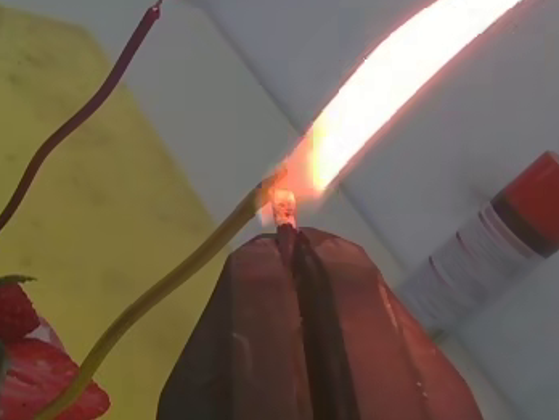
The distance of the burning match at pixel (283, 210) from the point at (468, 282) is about 43.2 centimetres.
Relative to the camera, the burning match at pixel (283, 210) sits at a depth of 10.8 centimetres.
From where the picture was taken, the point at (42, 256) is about 32.6 centimetres away.
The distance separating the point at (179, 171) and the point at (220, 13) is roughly 43.3 centimetres.
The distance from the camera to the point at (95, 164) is 41.6 centimetres.
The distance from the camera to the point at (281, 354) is 6.7 centimetres.
